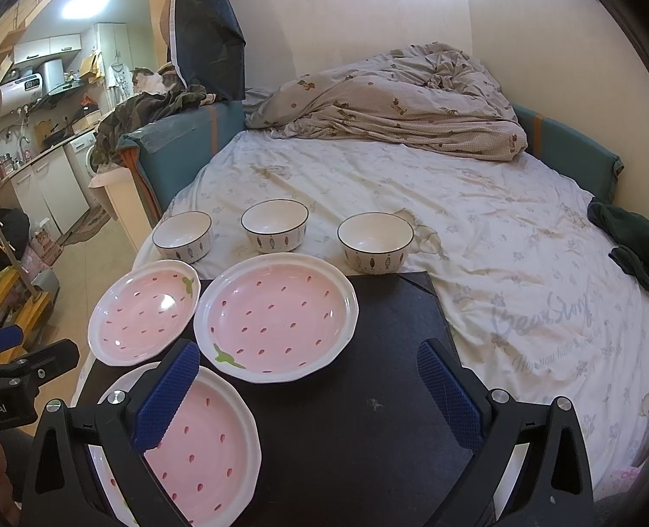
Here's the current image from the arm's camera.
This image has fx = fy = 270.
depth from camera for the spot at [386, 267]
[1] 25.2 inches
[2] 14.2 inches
[2] 14.2 inches
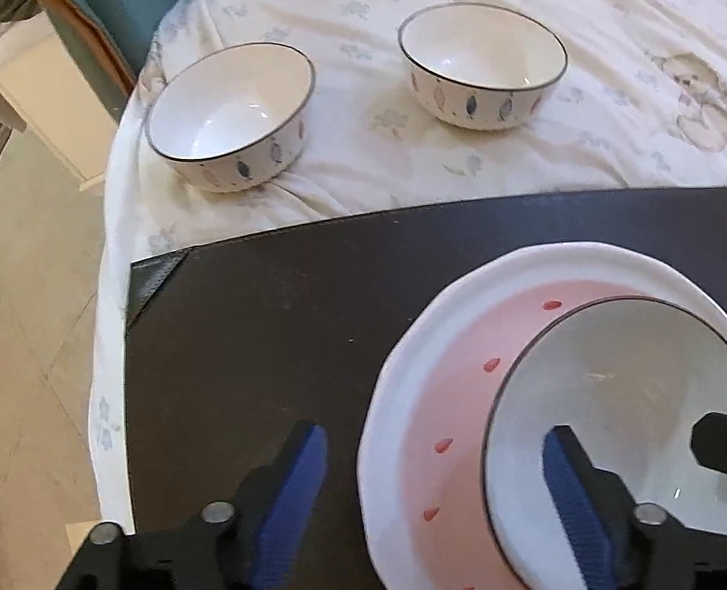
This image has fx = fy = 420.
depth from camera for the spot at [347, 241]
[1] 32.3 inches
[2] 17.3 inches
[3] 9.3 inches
[3] 9.3 inches
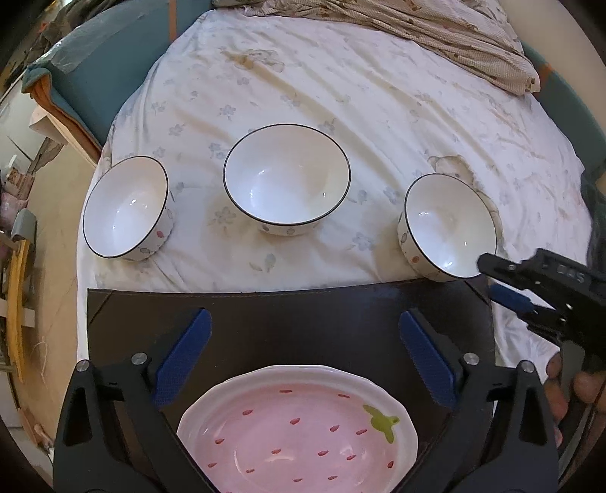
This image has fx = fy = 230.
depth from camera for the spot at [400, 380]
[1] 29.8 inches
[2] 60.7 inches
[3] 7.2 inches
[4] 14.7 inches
[3] 7.2 inches
